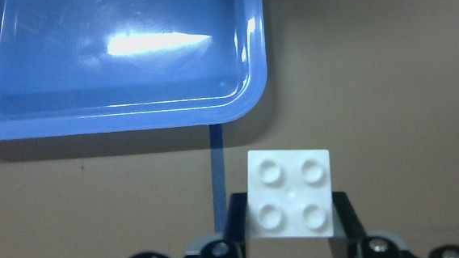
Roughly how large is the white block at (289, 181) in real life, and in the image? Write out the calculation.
Physical size ≈ 3.1 cm
Edges: (289, 151), (290, 236)
Apparent size = √((290 − 289)² + (236 − 151)²) = 85 px
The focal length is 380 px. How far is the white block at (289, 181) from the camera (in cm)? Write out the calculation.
Distance = focal length × physical size ÷ apparent size = 380 × 3.1 ÷ 85 = 13.9 cm
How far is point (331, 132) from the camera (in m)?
0.29
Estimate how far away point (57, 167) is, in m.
0.30
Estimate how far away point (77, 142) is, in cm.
30.6
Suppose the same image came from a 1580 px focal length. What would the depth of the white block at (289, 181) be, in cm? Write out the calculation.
Distance = focal length × physical size ÷ apparent size = 1580 × 3.1 ÷ 85 = 57.6 cm
